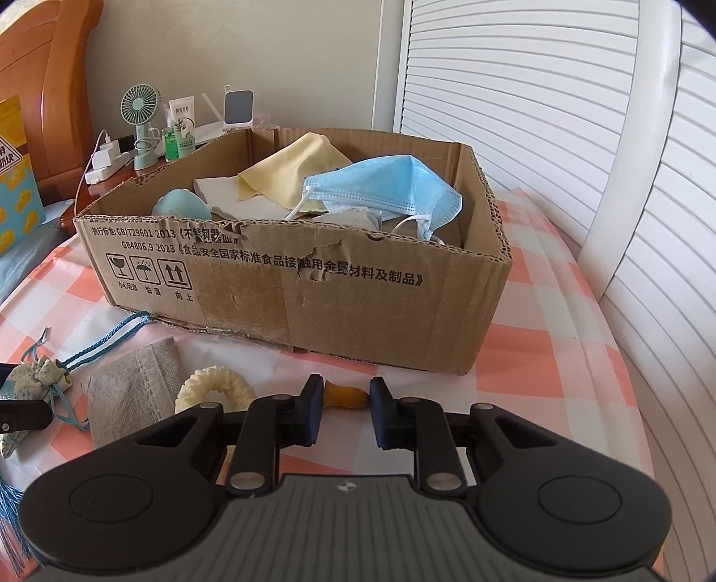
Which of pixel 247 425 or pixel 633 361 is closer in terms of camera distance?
pixel 247 425

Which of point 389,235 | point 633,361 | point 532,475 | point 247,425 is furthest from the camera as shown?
point 633,361

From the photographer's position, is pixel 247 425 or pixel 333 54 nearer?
pixel 247 425

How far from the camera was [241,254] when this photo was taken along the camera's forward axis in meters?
0.146

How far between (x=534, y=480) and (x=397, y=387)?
119mm

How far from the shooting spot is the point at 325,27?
0.664 meters

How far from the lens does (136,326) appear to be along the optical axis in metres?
0.192

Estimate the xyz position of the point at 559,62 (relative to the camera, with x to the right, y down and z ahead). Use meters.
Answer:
(0.269, -0.313, 0.276)

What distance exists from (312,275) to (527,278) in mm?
192

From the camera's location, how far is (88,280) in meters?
0.230

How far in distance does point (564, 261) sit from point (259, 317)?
28.3 centimetres

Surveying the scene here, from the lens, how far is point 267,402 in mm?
90

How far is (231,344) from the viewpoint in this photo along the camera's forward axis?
188mm

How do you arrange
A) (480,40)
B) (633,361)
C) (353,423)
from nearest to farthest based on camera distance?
1. (353,423)
2. (633,361)
3. (480,40)

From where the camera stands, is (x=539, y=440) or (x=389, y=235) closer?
(x=539, y=440)

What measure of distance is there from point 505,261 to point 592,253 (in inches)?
9.65

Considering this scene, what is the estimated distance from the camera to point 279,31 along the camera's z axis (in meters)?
0.651

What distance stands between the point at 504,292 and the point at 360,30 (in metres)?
0.881

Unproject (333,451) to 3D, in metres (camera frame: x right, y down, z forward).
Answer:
(-0.007, 0.066, 0.145)

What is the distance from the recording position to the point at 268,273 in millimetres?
150

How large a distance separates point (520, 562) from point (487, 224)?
0.534ft

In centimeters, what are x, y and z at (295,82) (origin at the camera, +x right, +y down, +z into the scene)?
(-15.0, -62.2, 76.4)

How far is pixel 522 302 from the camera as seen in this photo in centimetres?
22.3
